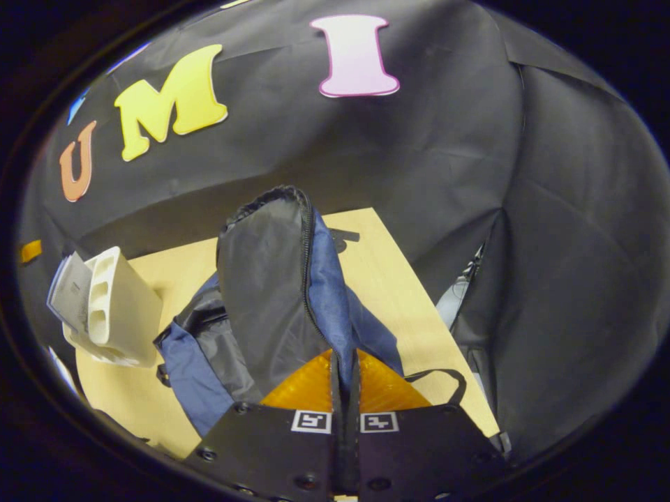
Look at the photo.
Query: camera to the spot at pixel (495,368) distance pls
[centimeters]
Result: approx. 68.7 cm
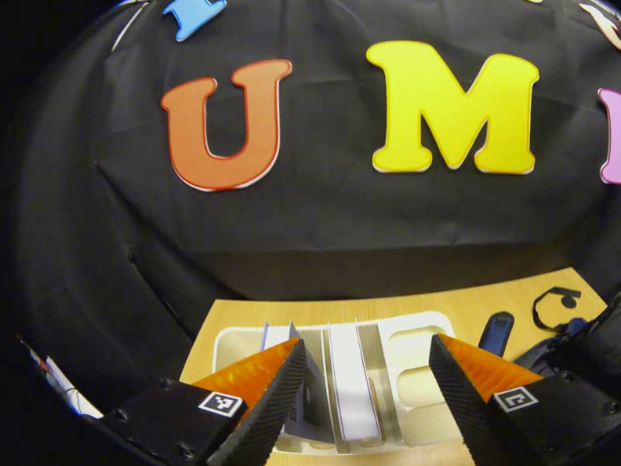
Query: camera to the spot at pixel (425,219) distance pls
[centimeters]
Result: approx. 42.3 cm
